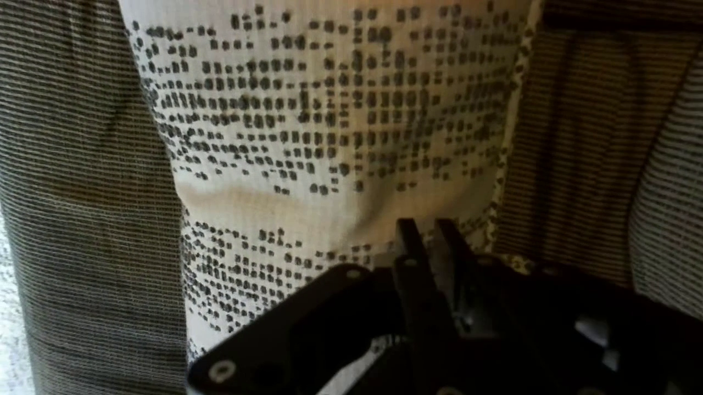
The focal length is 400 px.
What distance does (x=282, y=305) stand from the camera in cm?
10.6

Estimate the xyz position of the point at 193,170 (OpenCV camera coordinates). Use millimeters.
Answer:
(-102, -19, 258)

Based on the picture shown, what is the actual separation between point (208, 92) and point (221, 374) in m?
0.179

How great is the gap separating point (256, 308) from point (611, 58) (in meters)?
0.308

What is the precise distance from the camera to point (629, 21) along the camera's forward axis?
284 mm

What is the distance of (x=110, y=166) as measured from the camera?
0.340 m

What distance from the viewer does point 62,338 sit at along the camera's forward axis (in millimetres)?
409

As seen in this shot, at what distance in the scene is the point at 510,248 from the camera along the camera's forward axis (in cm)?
34.4

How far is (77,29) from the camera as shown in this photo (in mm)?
304

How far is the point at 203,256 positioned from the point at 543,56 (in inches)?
11.35

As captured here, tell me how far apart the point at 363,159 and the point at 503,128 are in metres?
0.092

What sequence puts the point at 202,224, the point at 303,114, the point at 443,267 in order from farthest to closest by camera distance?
the point at 202,224 → the point at 303,114 → the point at 443,267

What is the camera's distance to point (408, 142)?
0.719 feet

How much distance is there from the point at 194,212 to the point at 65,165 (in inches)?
6.07

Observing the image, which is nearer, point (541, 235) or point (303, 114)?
point (303, 114)

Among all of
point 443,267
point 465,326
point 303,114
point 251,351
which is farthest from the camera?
point 303,114

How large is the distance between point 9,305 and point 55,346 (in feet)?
0.223

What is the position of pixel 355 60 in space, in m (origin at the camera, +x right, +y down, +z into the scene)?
(0.001, -0.069, 0.198)

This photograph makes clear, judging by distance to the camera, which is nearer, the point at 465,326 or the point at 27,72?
the point at 465,326

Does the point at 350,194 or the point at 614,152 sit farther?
the point at 614,152

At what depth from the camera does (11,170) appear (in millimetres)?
348

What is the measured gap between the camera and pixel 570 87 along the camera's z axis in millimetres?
301

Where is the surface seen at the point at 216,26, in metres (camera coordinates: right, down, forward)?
(-0.071, -0.089, 0.207)
